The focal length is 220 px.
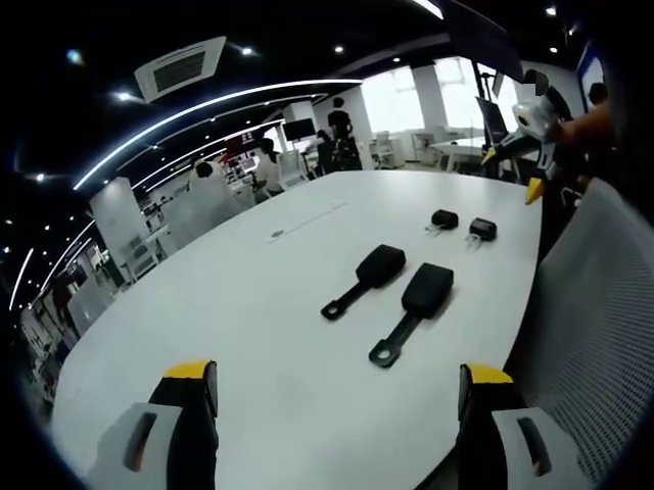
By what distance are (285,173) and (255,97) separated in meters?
3.142

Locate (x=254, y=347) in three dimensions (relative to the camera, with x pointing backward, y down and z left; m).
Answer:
(-0.274, 0.122, 0.117)

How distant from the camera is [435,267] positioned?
270 mm

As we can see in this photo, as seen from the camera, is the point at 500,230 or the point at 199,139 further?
the point at 199,139

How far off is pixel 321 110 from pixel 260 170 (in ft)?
13.649

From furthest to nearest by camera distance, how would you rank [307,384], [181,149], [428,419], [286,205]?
1. [181,149]
2. [286,205]
3. [307,384]
4. [428,419]

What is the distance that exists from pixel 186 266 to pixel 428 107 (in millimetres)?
4724

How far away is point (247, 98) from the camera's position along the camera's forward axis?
12.028 feet

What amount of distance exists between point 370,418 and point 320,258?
12.26 inches

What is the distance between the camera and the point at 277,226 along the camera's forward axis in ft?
2.197

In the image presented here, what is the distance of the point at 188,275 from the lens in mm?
558

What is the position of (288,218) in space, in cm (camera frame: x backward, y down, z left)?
(-70.0, -14.1, 16.3)

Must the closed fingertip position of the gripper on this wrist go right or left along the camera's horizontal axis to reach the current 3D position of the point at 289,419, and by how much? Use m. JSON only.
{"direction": "left", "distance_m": 0.053}

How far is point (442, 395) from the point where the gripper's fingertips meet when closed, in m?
0.128

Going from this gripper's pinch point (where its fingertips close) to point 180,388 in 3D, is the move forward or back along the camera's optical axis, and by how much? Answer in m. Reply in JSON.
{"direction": "back", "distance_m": 0.053}

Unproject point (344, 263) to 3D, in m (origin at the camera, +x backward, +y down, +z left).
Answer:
(-0.392, 0.005, -0.013)

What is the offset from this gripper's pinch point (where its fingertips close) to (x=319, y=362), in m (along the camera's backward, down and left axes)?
(-0.118, 0.060, 0.025)

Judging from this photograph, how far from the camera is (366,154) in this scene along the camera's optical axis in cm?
385.9

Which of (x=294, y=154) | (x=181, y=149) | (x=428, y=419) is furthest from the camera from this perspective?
(x=181, y=149)

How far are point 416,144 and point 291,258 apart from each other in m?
4.582

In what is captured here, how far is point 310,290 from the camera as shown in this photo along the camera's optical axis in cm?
35.4

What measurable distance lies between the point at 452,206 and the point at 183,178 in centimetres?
614.5

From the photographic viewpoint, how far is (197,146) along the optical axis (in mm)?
4601

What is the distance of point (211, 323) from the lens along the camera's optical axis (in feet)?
1.122

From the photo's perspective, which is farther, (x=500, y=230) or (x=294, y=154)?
(x=294, y=154)

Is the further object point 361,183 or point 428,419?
point 361,183

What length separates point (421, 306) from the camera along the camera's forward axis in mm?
241
